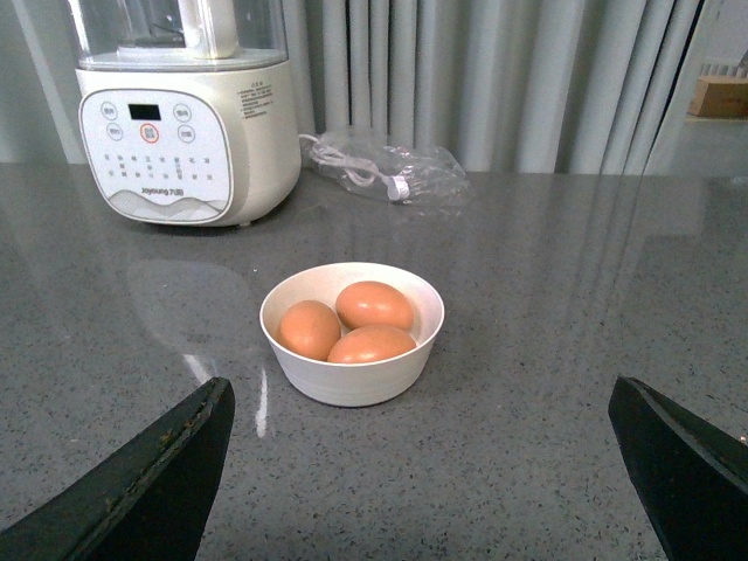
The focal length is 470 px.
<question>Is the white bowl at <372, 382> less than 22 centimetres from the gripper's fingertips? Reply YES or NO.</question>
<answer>YES</answer>
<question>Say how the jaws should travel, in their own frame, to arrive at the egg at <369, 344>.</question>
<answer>1.1 centimetres left, then 9.8 centimetres down, then 14.6 centimetres forward</answer>
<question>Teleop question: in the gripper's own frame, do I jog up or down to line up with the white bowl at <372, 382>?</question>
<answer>down</answer>
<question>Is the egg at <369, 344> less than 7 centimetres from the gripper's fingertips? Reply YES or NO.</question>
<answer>NO</answer>
